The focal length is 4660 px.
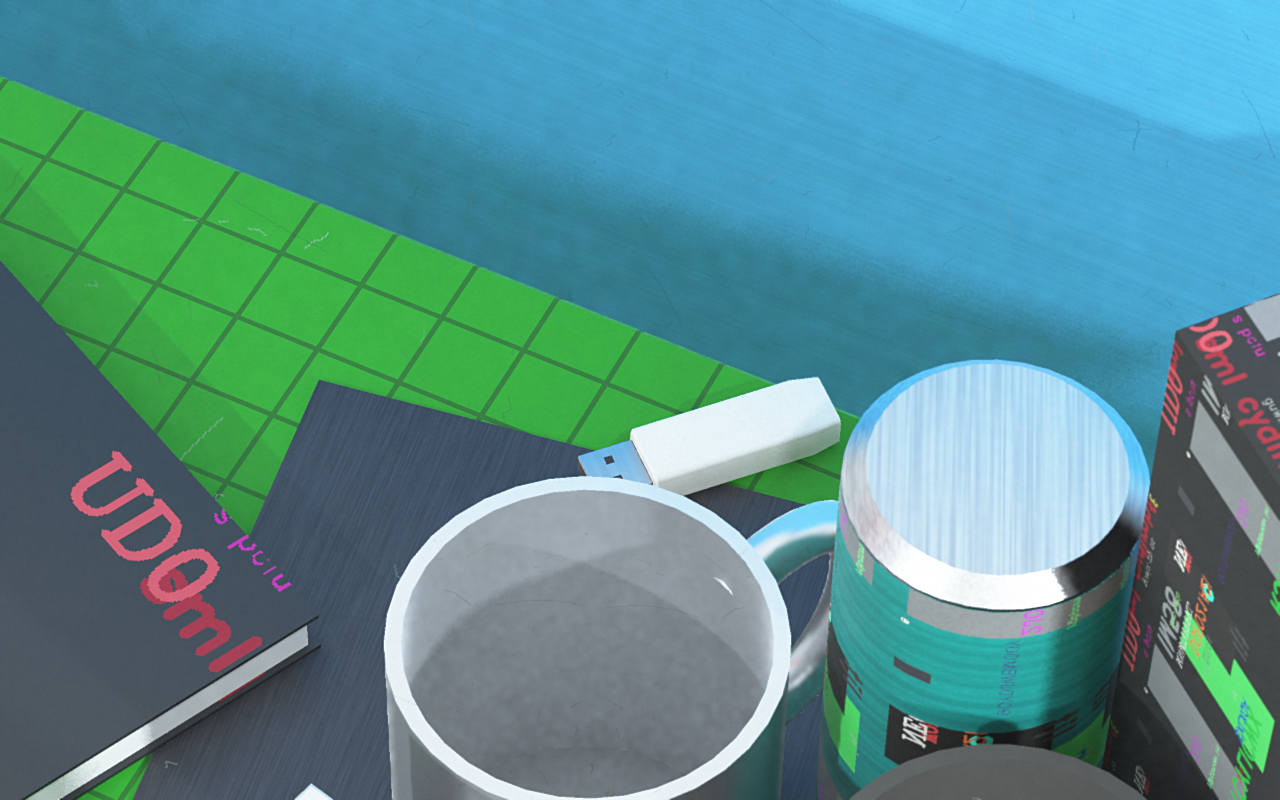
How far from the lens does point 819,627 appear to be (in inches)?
35.14

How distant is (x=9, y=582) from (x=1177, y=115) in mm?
348

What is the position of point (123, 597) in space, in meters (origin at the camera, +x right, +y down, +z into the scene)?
(-0.102, 0.039, 0.924)

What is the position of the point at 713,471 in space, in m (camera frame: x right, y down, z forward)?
(0.015, 0.015, 0.951)

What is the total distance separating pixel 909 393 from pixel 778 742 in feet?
0.23

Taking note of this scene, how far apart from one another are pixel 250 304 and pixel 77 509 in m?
0.07

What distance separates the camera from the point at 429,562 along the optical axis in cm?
83.5

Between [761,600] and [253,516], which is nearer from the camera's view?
[761,600]

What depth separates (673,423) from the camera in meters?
0.95

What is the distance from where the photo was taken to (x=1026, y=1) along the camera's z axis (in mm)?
1131

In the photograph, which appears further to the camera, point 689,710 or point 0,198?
point 0,198

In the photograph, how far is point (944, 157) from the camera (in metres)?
1.19

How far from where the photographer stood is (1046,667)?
31.40 inches

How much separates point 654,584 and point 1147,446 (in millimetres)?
398

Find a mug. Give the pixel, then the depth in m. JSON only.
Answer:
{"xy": [601, 648], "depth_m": 0.886}

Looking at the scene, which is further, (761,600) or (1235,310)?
(761,600)

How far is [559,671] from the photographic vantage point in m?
0.89

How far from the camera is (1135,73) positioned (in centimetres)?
113.2
